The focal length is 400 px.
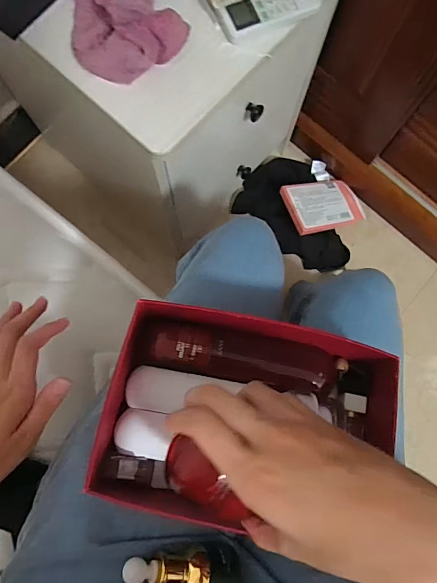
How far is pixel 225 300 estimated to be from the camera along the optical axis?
1.355 feet

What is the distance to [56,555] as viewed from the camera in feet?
1.006

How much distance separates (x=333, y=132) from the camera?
2.981 feet

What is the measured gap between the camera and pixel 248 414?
0.724ft

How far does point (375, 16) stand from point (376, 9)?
0.033 ft

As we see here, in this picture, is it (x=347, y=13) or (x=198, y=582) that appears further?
(x=347, y=13)

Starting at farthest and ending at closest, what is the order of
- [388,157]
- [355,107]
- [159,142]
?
[388,157] → [355,107] → [159,142]

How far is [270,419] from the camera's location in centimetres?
21.7

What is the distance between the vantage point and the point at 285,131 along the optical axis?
92.8 centimetres

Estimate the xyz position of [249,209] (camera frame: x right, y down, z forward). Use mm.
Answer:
(80, -204, 1006)

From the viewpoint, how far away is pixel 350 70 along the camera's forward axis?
767mm

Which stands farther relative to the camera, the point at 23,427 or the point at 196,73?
the point at 196,73

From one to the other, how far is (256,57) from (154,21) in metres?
0.127

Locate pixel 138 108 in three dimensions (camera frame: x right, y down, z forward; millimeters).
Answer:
(-95, -218, 496)

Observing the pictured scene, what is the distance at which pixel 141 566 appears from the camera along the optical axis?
295 mm

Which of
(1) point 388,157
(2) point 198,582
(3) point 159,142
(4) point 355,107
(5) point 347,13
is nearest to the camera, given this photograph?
(2) point 198,582

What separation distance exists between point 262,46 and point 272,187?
495 mm

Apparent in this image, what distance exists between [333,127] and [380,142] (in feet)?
0.355

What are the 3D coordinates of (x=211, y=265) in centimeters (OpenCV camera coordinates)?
(-0.7, -2.6, 41.3)

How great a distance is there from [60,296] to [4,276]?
7.4 cm

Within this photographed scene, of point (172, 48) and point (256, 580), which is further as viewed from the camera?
point (172, 48)

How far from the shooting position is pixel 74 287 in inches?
18.38

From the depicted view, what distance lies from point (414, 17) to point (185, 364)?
656 millimetres
